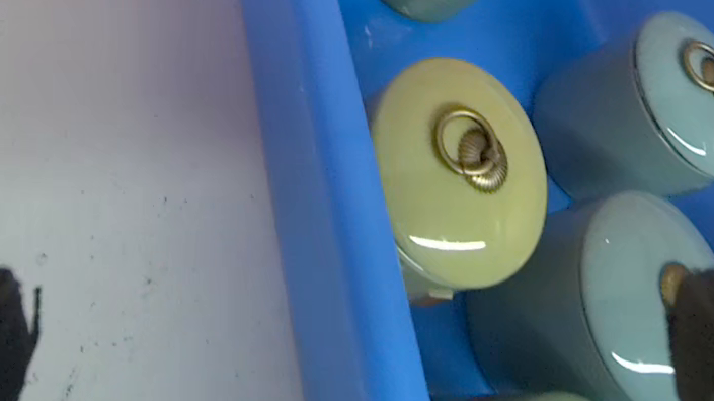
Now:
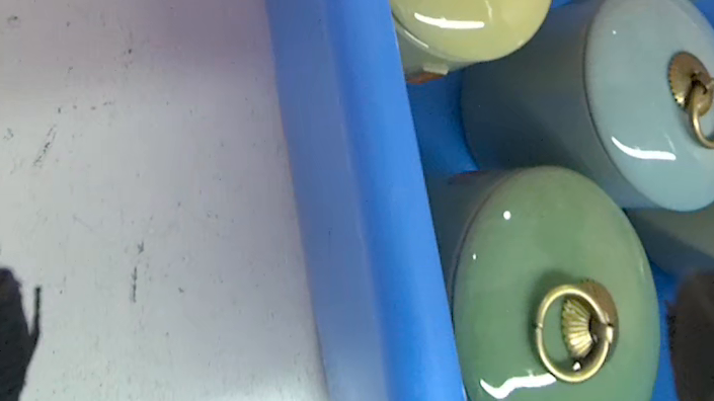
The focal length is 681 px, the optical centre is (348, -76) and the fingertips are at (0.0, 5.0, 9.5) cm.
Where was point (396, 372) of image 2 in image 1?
out of view
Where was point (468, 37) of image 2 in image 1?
[469, 261]
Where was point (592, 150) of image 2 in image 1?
[594, 366]
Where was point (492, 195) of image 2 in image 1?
out of view
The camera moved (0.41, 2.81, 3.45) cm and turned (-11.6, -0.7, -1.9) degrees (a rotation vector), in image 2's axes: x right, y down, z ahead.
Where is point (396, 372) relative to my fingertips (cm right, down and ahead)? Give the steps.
In image 1: out of view, so can't triangulate
Depth ≈ 15.2 cm
Right of the camera ≈ 1.1 cm
Down from the camera ≈ 9.4 cm
From the fingertips = (right, down, depth) − fingertips = (1.1, 9.4, 15.2) − (0.0, 5.0, 9.5) = (1.1, 4.4, 5.7) cm
Between the fingers? no
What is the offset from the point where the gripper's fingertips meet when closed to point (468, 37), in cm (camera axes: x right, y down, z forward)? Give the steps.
In image 1: (469, 261)
Lens distortion: small, but non-square pixels can throw off triangulation
Depth ≈ 22.0 cm
Right of the camera ≈ 3.9 cm
Down from the camera ≈ 3.4 cm
From the fingertips = (right, down, depth) − fingertips = (3.9, 3.4, 22.0) − (0.0, 5.0, 9.5) = (3.9, -1.6, 12.5) cm
Between the fingers? no
